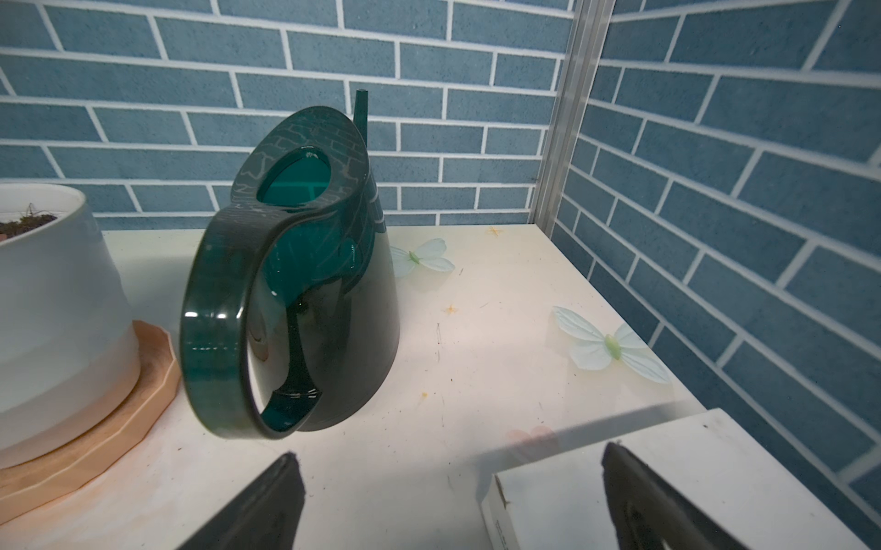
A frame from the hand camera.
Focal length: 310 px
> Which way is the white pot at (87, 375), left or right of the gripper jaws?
left
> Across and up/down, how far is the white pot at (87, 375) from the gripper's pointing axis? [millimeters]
left: 213, down: 35
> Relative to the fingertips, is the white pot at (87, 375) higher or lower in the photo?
higher
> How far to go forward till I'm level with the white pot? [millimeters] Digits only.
74
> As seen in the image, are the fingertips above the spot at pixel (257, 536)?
yes
